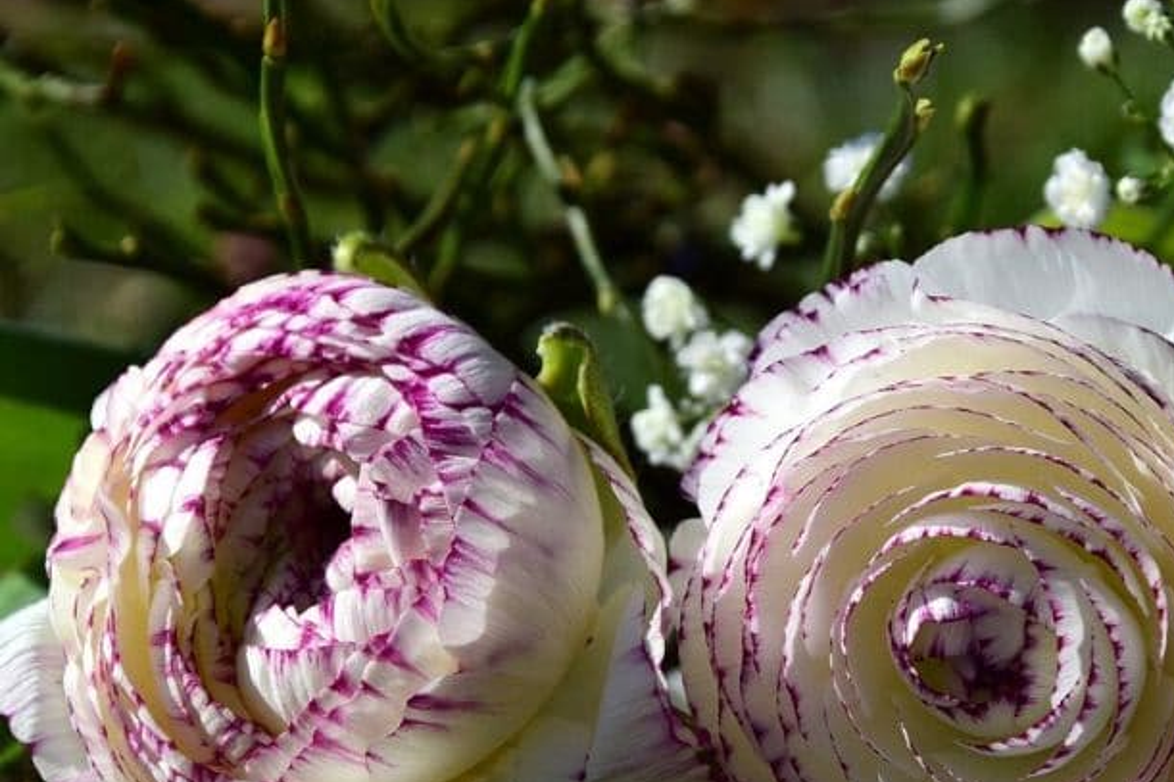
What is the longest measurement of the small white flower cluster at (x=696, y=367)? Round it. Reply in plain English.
Looks like 2 cm.

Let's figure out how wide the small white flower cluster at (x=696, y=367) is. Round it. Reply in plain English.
The small white flower cluster at (x=696, y=367): about 1 cm.

